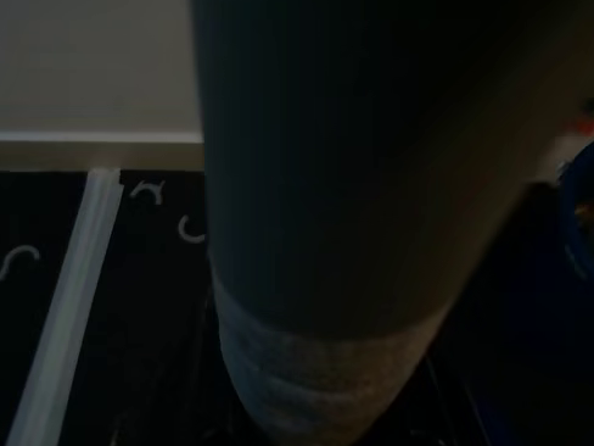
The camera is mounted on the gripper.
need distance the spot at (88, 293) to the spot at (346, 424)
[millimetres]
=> 807 mm
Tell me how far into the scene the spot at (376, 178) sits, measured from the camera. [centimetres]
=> 4.5 cm
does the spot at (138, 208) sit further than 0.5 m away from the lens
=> yes
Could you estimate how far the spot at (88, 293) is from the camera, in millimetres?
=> 786 mm
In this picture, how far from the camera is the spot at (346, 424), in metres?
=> 0.063 m
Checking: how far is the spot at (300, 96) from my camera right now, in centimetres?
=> 4.2 cm
